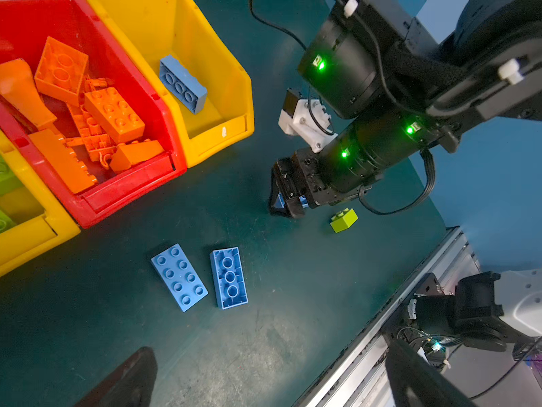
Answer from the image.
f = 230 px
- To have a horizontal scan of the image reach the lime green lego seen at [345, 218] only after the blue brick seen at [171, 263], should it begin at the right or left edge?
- left
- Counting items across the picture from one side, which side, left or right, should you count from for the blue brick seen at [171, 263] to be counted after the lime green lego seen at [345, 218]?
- right
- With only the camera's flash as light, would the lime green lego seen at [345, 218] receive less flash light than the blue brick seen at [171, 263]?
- yes
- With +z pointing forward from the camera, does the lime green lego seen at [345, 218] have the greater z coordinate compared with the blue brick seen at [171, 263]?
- yes
